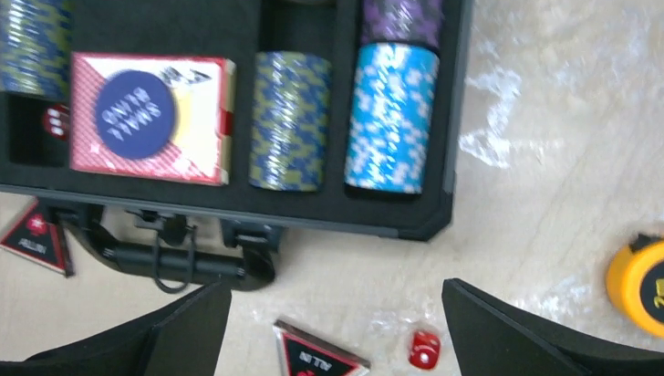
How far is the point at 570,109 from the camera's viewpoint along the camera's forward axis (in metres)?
0.233

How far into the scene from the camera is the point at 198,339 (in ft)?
0.368

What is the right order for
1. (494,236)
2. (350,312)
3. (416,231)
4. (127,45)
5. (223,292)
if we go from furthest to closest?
(350,312), (494,236), (127,45), (416,231), (223,292)

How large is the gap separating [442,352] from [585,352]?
20.6 cm

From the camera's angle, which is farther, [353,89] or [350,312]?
[350,312]

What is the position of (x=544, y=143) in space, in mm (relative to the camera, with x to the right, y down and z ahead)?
(130, -27, 237)

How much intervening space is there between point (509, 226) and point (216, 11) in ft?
0.695

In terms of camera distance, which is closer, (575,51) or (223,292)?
(223,292)

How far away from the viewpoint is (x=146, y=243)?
28.3cm

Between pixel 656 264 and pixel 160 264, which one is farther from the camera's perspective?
pixel 160 264

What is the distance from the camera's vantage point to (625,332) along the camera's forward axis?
0.774 ft

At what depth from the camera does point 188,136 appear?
21.1 cm

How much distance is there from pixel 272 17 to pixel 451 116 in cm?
11.0

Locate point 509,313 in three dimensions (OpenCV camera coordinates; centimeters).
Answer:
(4.5, 3.2, 9.8)

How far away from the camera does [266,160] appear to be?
0.651 ft

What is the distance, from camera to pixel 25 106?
248mm

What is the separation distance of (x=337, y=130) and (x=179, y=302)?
120mm

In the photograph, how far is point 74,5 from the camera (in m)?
0.228

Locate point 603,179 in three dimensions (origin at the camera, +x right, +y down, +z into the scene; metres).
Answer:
(0.164, -0.005, 0.232)

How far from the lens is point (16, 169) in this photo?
0.244m

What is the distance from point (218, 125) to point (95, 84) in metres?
0.075

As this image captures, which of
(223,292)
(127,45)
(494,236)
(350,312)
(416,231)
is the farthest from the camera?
(350,312)

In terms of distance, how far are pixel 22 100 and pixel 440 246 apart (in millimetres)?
277
